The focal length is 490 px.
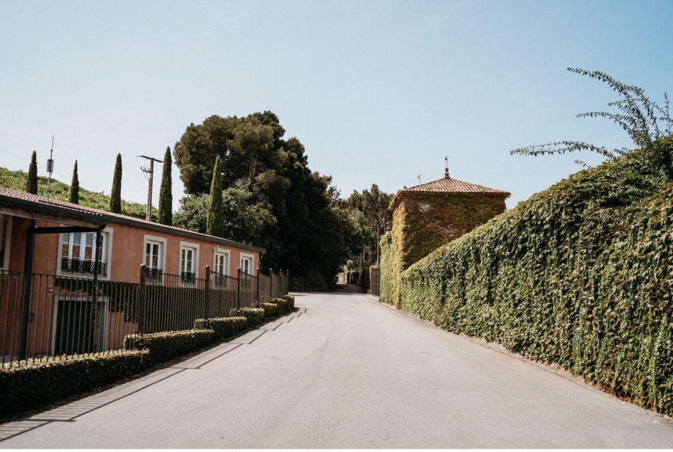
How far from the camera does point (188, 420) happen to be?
18.3 feet

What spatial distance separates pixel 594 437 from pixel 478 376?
10.8 ft

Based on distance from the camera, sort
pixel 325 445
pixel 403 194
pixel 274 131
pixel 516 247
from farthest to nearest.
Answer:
pixel 274 131, pixel 403 194, pixel 516 247, pixel 325 445

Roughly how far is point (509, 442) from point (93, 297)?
6.83m

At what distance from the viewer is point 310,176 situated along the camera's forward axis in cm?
5312

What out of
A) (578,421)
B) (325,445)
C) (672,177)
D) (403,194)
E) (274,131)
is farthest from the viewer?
(274,131)

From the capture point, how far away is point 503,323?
11.5m

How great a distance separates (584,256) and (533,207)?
215cm

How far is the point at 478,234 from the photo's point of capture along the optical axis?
536 inches

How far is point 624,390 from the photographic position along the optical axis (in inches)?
265

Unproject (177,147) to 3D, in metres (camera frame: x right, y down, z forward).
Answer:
(-15.66, -7.75, 47.69)

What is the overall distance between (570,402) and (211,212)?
32.9 meters

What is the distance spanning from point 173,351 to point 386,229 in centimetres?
5519

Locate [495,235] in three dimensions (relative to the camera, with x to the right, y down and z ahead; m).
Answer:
(4.01, 0.23, 12.22)

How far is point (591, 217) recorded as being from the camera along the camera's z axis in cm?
813

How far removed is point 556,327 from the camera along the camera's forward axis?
8.89m

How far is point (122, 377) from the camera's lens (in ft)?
27.7

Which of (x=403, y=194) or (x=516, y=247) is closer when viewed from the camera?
(x=516, y=247)

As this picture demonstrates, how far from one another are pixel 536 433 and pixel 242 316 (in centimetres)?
1196

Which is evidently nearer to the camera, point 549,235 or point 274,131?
point 549,235

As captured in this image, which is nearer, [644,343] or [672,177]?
[644,343]

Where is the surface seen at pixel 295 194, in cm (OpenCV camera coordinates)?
(-417, -320, 4925)

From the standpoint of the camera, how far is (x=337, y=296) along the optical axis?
39094 mm
